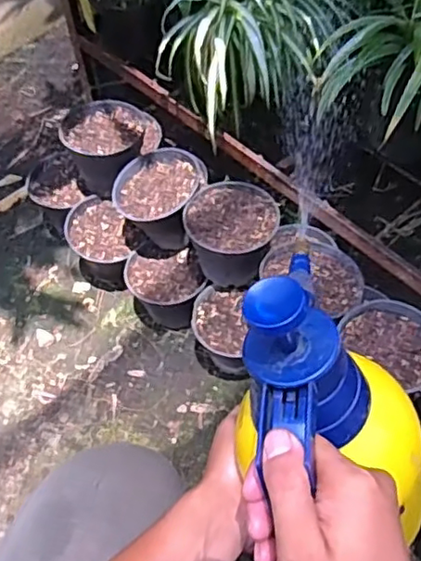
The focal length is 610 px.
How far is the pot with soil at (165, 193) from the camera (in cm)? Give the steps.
Edges: (188, 152), (156, 246)
True span ≈ 14.6 cm
Span in pixels = sqrt((188 - 156)^2 + (246 - 152)^2) = 99 px
Depth = focal length * true span / span in pixels = 610 * 14.6 / 99 = 90.0 cm
